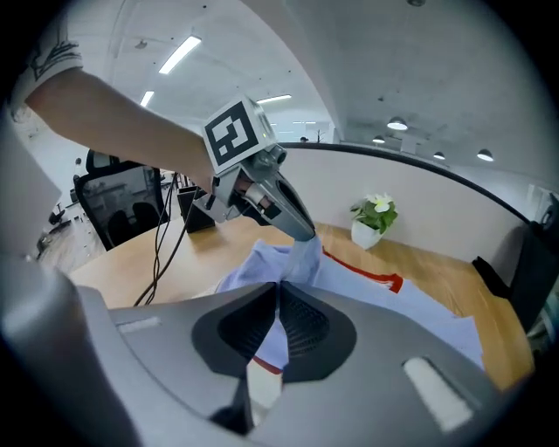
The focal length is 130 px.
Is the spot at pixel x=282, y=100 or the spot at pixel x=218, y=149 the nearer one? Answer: The spot at pixel x=218, y=149
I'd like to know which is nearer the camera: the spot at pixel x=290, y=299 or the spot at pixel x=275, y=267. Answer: The spot at pixel x=290, y=299
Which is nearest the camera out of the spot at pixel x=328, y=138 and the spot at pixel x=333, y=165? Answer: The spot at pixel x=333, y=165
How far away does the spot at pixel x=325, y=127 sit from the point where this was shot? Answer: Roughly 3896 mm
